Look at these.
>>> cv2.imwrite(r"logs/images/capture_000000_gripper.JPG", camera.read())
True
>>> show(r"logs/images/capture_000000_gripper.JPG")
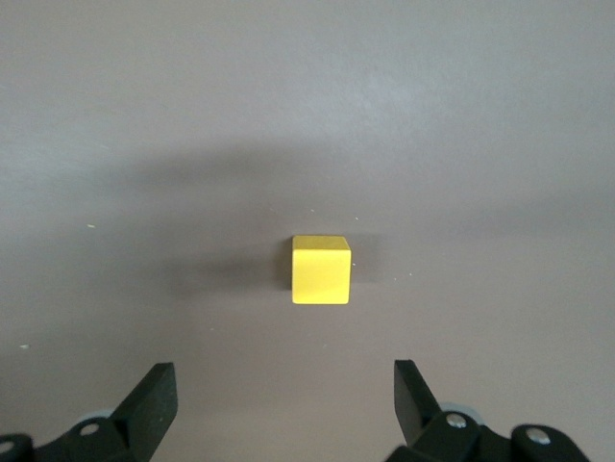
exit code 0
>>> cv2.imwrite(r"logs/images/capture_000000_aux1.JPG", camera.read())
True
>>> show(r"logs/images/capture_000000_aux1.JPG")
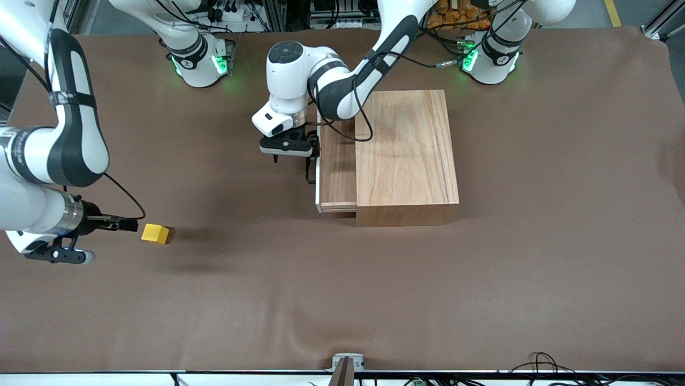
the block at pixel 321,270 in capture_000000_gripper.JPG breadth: 0.05 m
